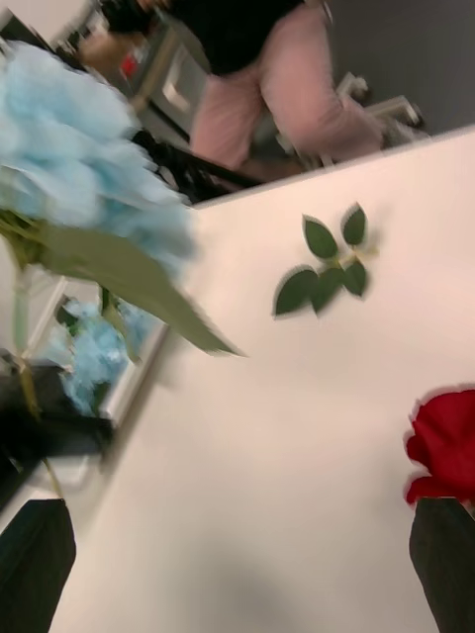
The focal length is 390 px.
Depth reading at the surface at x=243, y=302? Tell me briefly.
Roughly 0.53 m.
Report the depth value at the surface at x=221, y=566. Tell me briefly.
It's 0.39 m away.
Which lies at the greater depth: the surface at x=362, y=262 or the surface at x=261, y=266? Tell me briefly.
Probably the surface at x=261, y=266.
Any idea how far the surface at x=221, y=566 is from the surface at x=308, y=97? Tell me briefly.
1.13 m or so.
